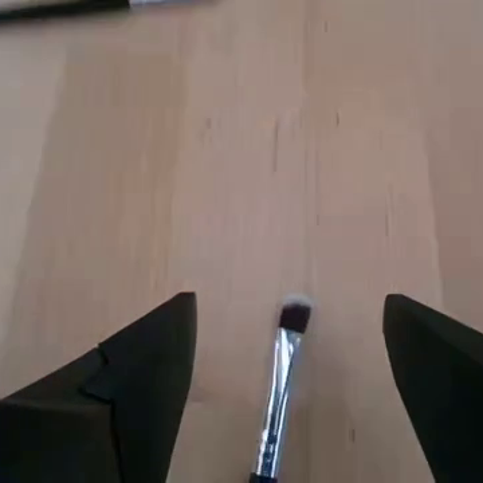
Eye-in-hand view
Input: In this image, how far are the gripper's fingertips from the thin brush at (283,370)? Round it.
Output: The straight-line distance between the gripper tips and the thin brush at (283,370) is 3 cm.
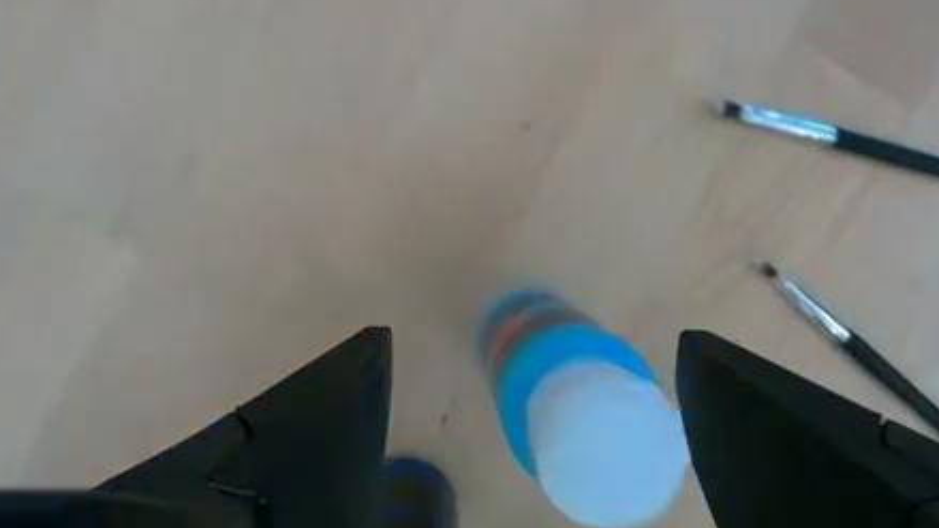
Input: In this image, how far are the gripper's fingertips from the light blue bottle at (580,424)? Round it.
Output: The straight-line distance between the gripper tips and the light blue bottle at (580,424) is 2 cm.
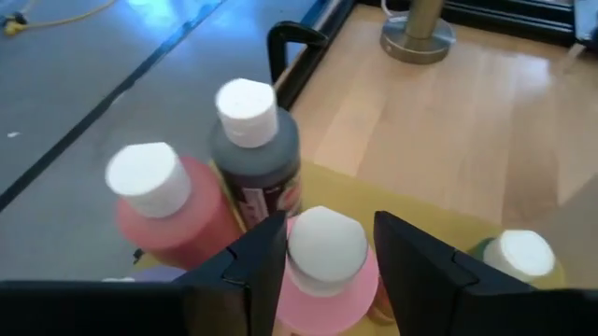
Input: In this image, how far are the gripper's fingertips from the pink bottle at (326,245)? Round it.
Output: The straight-line distance between the gripper tips and the pink bottle at (326,245) is 2 cm.
